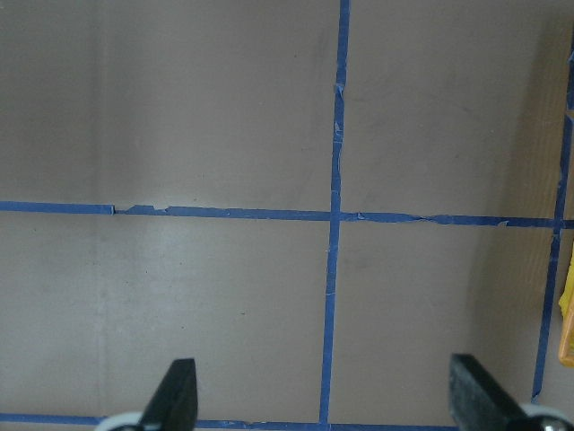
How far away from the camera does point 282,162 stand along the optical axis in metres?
0.43

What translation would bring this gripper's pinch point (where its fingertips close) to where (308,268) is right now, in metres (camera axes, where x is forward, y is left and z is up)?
(0.282, -0.006, 0.001)

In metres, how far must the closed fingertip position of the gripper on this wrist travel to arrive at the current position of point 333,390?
0.33

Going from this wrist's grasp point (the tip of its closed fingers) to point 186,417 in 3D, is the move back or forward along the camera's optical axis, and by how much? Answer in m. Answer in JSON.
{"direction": "back", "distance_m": 0.028}

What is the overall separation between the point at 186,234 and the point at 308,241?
129 millimetres

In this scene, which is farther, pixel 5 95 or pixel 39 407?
pixel 39 407

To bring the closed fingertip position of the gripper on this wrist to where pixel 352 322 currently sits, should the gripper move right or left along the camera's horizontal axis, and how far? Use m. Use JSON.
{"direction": "right", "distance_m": 0.055}

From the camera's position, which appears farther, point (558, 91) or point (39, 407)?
point (39, 407)

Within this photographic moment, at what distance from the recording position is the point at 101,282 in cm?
44.1

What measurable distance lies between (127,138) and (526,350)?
0.48 metres

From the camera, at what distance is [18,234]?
0.43 metres

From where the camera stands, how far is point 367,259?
1.447 ft

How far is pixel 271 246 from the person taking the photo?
438 millimetres

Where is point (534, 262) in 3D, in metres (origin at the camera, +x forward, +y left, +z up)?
(0.443, -0.259, -0.053)

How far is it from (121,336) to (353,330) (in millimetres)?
252

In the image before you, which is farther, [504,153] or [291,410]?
[291,410]

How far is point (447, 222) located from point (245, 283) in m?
0.22

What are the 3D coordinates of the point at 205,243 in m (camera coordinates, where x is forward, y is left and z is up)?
(0.437, 0.091, -0.033)

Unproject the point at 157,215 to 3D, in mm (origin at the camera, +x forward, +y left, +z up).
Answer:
(433, 141, -3)

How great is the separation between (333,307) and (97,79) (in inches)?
13.32

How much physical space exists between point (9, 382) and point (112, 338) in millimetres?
128

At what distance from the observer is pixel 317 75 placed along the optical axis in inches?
16.43

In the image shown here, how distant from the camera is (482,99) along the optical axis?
1.383 feet

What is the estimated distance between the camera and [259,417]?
1.515 feet

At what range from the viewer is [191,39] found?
0.41 meters
